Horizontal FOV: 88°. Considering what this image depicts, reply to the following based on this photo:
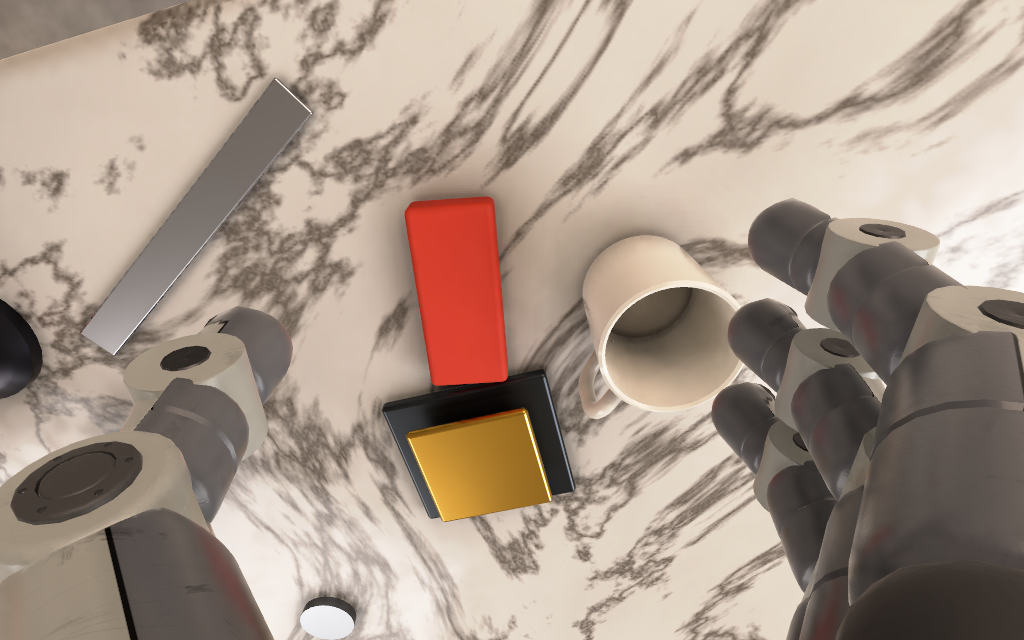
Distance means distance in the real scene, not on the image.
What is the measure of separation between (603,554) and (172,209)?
1.575ft

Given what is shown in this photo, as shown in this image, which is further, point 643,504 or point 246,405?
point 643,504

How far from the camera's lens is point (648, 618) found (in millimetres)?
572

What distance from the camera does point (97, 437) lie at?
0.324ft

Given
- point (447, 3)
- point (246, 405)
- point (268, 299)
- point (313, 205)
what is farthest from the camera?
point (268, 299)

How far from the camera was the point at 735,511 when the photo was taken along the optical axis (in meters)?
0.50

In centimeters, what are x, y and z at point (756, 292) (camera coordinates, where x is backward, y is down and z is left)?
(-40.2, -2.1, -18.6)

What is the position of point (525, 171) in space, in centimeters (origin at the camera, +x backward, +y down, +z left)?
(-36.1, -10.2, -0.9)

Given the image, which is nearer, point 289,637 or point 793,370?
point 793,370

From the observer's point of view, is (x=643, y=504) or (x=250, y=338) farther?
(x=643, y=504)

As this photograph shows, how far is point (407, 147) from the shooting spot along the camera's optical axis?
13.91 inches

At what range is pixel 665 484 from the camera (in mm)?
487

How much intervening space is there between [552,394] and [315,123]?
0.882ft

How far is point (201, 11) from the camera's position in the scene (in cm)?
32.0

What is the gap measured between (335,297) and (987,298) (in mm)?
380

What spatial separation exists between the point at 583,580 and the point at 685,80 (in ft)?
1.54

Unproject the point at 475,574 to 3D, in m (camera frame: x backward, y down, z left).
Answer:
(-0.539, 0.260, 0.037)

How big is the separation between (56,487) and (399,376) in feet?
1.15

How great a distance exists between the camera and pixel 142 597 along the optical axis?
0.229 feet

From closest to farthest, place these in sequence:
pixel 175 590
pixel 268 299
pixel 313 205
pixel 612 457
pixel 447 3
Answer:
pixel 175 590 → pixel 447 3 → pixel 313 205 → pixel 268 299 → pixel 612 457

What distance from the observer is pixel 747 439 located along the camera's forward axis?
0.516 feet

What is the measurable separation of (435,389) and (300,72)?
0.816 feet

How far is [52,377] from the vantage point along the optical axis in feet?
1.42
